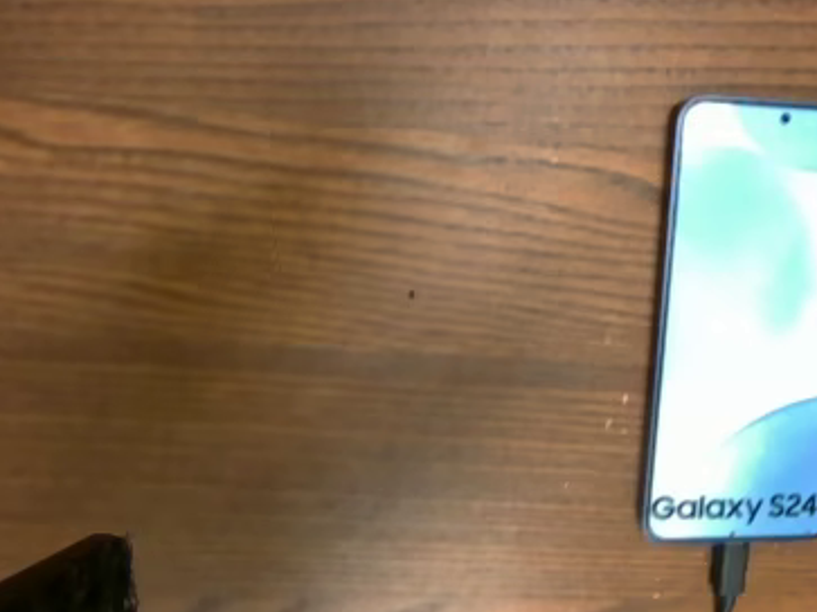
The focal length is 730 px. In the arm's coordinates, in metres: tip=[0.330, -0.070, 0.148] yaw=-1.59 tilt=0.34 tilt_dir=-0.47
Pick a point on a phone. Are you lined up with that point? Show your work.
Phone: at (779, 160)
Going straight down, the gripper lands at: (413, 349)
Error right in the image ~ 0.124 m
Error up in the image ~ 0.065 m
Image right, in the arm's axes = (cos(yaw), sin(yaw)) = (cos(-1.59), sin(-1.59)) = (-0.019, -1.000)
Image up, in the arm's axes = (-sin(yaw), cos(yaw)) = (1.000, -0.019)
Move = error right * image right + error up * image up = 0.124 * (-0.019, -1.000) + 0.065 * (1.000, -0.019) = (0.063, -0.125) m
New position = tip + move = (0.330, -0.070) + (0.063, -0.125) = (0.393, -0.195) m
Length of the move = sqrt(0.063**2 + (-0.125)**2) = 0.140 m
Lined up (within 0.02 m)? 0.140 >= 0.02, so no
